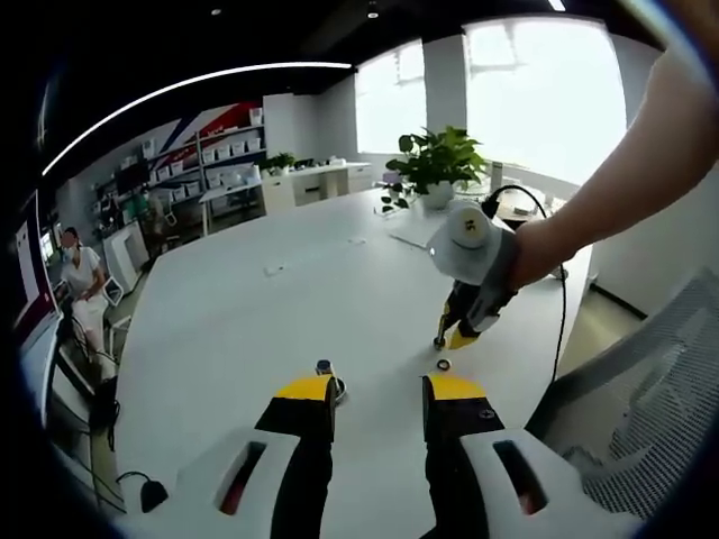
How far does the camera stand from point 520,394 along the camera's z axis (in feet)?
0.814

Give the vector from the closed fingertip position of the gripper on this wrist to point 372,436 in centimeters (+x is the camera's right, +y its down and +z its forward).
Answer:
(-0.1, 13.8, 10.4)

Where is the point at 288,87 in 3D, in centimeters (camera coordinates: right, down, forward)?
(-209.2, -448.1, 413.2)

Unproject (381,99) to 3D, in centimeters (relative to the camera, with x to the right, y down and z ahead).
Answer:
(10.7, -295.2, 325.6)

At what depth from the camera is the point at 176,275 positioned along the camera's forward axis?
58.6cm

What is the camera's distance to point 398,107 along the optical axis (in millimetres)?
3081

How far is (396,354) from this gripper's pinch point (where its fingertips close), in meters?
0.227

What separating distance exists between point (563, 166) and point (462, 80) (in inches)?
56.89

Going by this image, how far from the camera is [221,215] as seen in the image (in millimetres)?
3926

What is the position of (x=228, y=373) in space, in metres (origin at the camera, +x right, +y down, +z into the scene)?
(-0.232, 0.158, 0.300)

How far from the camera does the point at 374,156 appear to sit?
152.89 inches

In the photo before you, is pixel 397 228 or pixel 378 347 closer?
pixel 378 347

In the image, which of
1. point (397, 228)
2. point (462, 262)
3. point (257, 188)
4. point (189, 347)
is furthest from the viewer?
point (257, 188)

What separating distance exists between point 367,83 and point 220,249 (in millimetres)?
4249

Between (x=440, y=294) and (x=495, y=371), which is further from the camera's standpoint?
(x=440, y=294)

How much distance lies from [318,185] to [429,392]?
5427 mm

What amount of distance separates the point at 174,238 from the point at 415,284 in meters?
4.629

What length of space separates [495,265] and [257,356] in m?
0.360

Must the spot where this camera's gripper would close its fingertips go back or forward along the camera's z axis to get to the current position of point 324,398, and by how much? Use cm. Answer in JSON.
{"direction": "back", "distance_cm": 3.7}

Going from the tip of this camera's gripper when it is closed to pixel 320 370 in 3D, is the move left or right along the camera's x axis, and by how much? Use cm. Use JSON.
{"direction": "left", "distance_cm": 5.7}

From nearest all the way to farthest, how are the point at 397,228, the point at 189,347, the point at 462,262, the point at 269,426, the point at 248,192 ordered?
the point at 269,426
the point at 462,262
the point at 189,347
the point at 397,228
the point at 248,192

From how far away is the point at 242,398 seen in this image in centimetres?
26.4

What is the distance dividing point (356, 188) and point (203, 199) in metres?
2.130

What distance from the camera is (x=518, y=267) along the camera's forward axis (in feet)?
0.695

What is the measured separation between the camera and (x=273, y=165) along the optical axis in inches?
117.99

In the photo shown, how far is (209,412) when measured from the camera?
0.233m

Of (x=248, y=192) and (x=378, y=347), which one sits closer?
(x=378, y=347)
